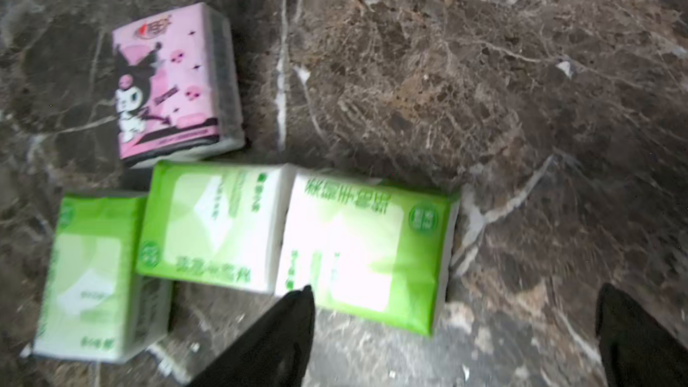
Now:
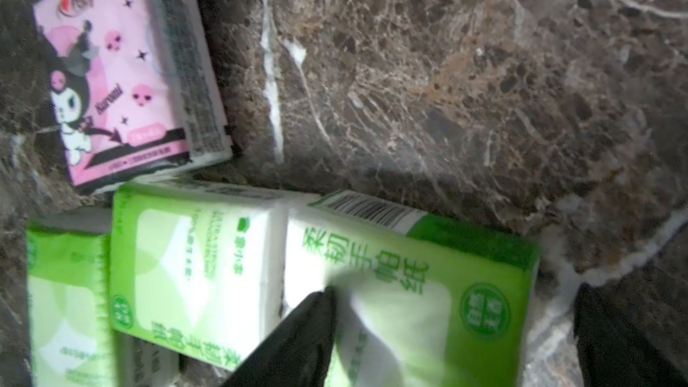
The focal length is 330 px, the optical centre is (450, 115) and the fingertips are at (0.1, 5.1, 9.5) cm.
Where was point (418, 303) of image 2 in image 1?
[382, 220]
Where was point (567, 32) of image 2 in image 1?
[476, 67]
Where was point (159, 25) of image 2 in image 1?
[210, 49]
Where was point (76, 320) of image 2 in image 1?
[101, 267]
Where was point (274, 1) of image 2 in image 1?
[290, 40]
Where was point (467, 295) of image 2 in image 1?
[413, 210]
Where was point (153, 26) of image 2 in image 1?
[206, 48]
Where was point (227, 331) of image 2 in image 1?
[242, 253]
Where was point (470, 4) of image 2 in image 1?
[421, 49]
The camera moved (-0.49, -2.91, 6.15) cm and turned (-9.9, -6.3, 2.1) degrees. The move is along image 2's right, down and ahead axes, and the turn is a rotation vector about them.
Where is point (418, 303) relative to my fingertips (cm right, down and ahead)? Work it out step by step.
In image 1: (382, 220)
Lens distortion: small
Without the rotation = (382, 220) rotated by (9.9, 6.3, -2.1) degrees = (424, 160)
Disparity in y = 160 − 303 = -143 px
Pixels from centre = 160 − 115 = 45 px
Depth = (focal length × move down − pixels from centre × move ahead) ÷ disparity = (330 × (-2.91) − 45 × 6.15) ÷ (-143) = (-960.3 − 276.75) ÷ (-143) = -1237.05 ÷ (-143) = 8.7 cm
Right of the camera ≈ -0.8 cm
Down from the camera ≈ 4.6 cm
Offset = (right, down, depth) − fingertips = (-0.8, 4.6, 8.7) − (0.1, 5.1, 9.5) = (-0.9, -0.5, -0.8) cm
Between the fingers? yes
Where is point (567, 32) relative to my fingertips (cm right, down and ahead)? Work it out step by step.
In image 1: (476, 67)
Lens distortion: small
Without the rotation = (476, 67) rotated by (9.9, 6.3, -2.1) degrees = (512, 4)
Disparity in x = 512 − 567 = -55 px
Pixels from centre = 512 − 450 = 62 px
Depth = (focal length × move right − pixels from centre × move ahead) ÷ disparity = (330 × (-0.49) − 62 × 6.15) ÷ (-55) = (-161.7 − 381.3) ÷ (-55) = -543 ÷ (-55) = 9.9 cm
Right of the camera ≈ 3.5 cm
Down from the camera ≈ -2.3 cm
Offset = (right, down, depth) − fingertips = (3.5, -2.3, 9.9) − (0.1, 5.1, 9.5) = (3.4, -7.4, 0.4) cm
Between the fingers? no
